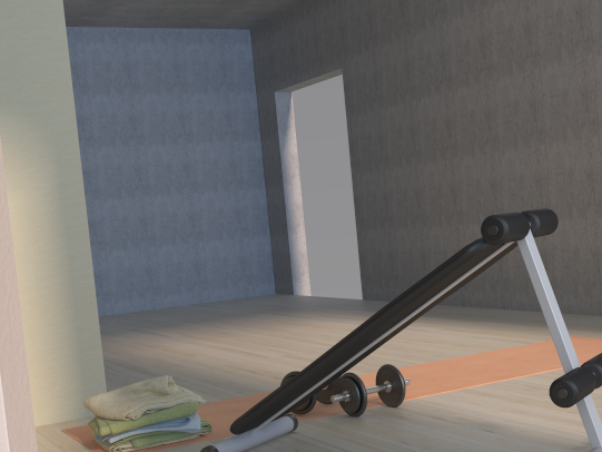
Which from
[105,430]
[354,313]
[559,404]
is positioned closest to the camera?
[559,404]

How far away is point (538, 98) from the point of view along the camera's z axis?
646 centimetres

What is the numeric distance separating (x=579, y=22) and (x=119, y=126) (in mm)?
5152

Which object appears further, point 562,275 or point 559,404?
point 562,275

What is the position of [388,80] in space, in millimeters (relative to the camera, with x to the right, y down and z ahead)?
(720, -1180, 8110)

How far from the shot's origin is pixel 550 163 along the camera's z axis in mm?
6396

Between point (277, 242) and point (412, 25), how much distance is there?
131 inches

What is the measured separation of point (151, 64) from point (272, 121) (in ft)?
4.28

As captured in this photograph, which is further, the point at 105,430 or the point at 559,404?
the point at 105,430

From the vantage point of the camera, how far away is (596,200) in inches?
237

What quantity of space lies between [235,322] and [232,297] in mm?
2428

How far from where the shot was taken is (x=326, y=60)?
9.05 meters

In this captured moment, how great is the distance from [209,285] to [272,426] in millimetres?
6763

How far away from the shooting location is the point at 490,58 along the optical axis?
6888mm

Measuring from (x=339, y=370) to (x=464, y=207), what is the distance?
14.0 feet

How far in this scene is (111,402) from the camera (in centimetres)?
373

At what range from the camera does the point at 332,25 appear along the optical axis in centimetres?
889

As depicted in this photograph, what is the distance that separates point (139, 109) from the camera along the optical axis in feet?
32.7

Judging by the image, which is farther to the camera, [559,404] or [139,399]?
[139,399]

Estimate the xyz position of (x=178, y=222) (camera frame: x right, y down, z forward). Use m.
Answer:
(-1.23, -0.03, 10.08)

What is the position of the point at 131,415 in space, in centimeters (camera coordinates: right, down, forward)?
(-60, 68, 353)

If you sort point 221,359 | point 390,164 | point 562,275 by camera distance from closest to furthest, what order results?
point 221,359 < point 562,275 < point 390,164

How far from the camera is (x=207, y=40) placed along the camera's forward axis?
10289mm
